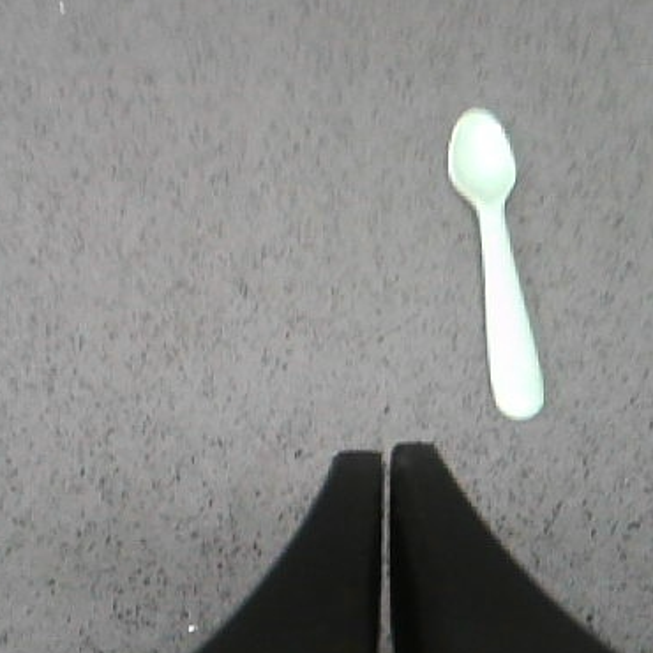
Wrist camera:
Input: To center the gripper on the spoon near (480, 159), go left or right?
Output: Right.
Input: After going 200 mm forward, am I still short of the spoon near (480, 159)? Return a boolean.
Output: True
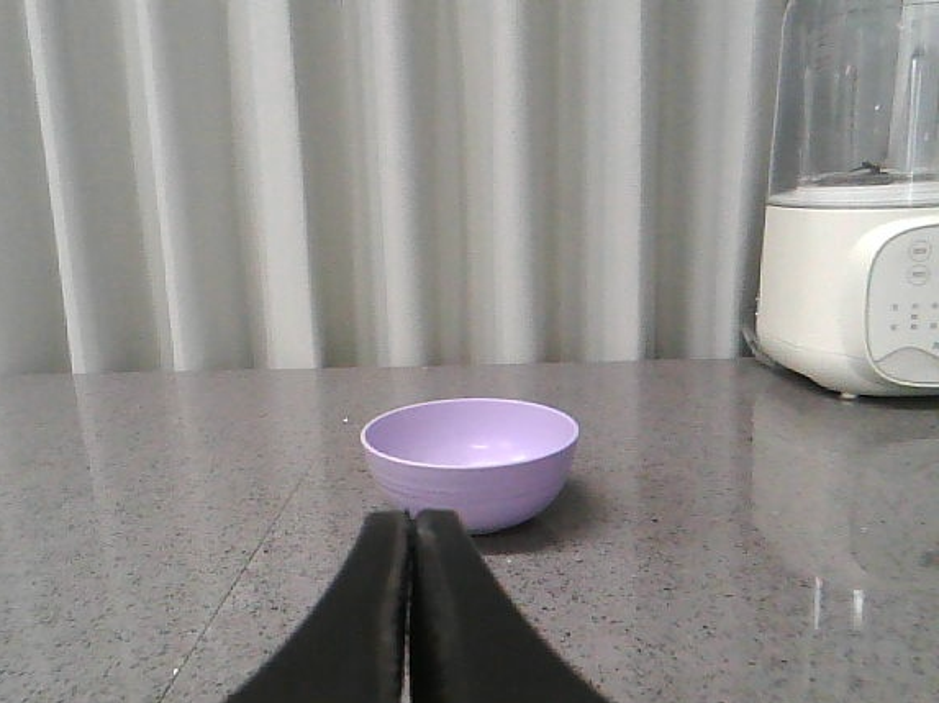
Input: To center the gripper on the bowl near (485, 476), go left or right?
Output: Right.
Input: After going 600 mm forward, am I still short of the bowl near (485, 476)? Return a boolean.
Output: False
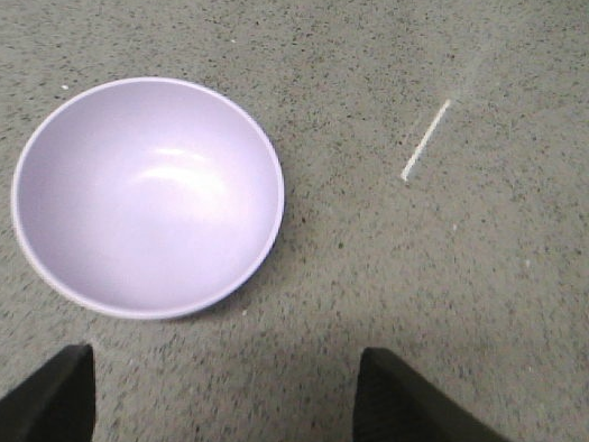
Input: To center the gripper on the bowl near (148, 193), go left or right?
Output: Left.
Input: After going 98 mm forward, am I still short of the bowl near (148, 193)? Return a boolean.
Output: True
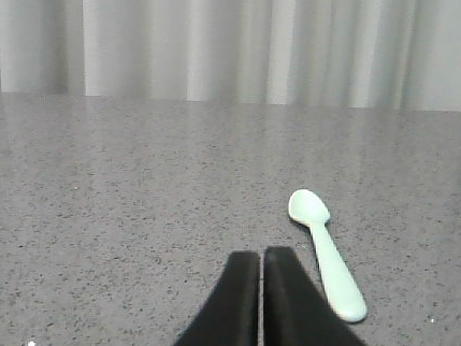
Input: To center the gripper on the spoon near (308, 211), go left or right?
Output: Right.
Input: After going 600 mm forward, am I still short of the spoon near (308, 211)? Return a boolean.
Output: False
